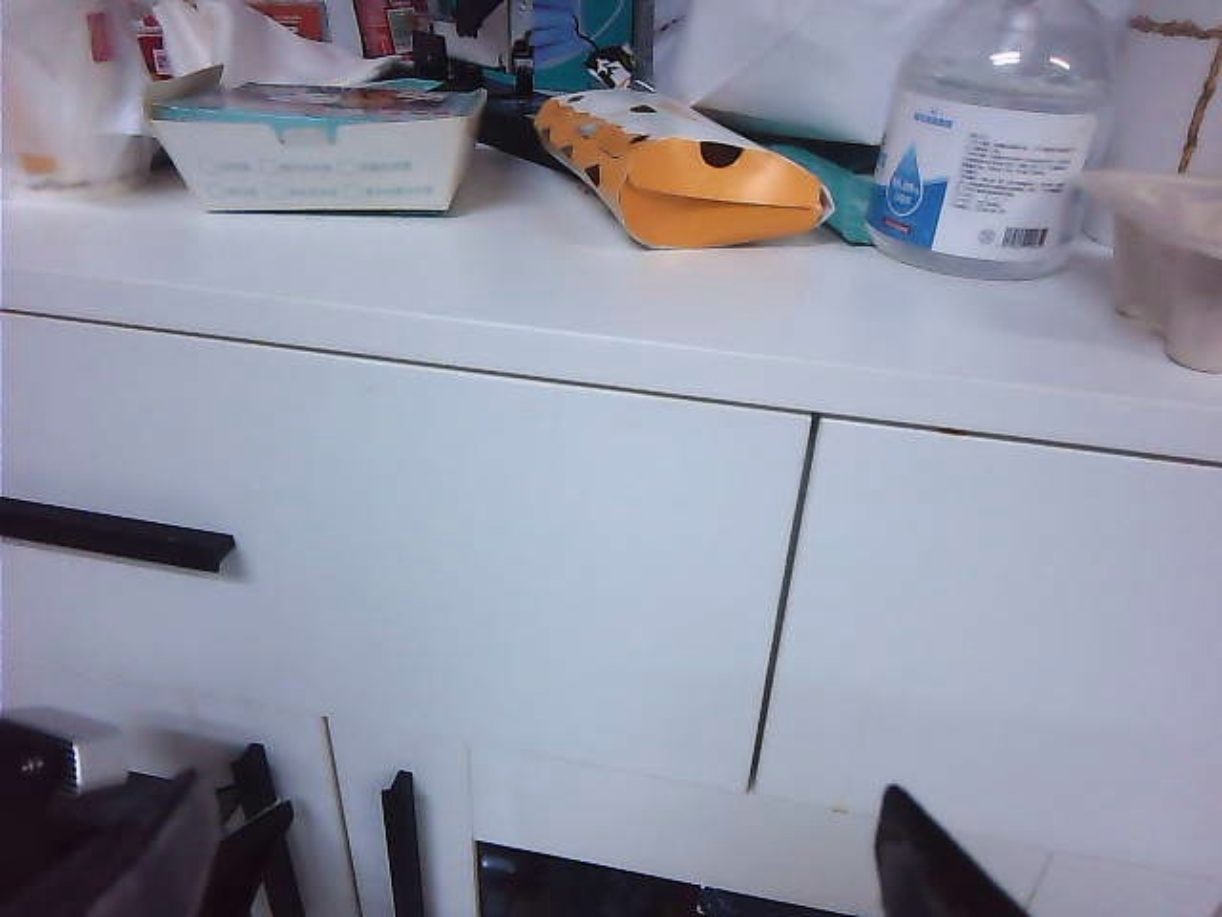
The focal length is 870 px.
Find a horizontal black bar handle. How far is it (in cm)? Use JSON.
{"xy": [62, 526], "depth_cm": 36.1}
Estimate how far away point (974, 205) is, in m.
0.34
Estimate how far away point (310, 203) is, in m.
0.38
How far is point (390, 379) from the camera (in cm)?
31.2
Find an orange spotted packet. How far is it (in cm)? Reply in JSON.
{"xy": [684, 182], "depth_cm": 35.3}
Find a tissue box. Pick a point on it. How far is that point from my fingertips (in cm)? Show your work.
Where the fingertips would meet: at (540, 793), depth: about 9.6 cm
Tissue box: at (252, 148), depth: about 36.2 cm
Forward = object depth - fingertip depth = 36.2 - 9.6 = 26.6 cm
Right of the fingertips: about -14.4 cm
Down from the fingertips: about -16.5 cm
Distance = sqrt(forward^2 + right^2 + down^2) = sqrt(26.6^2 + (-14.4)^2 + (-16.5)^2) = 34.5 cm
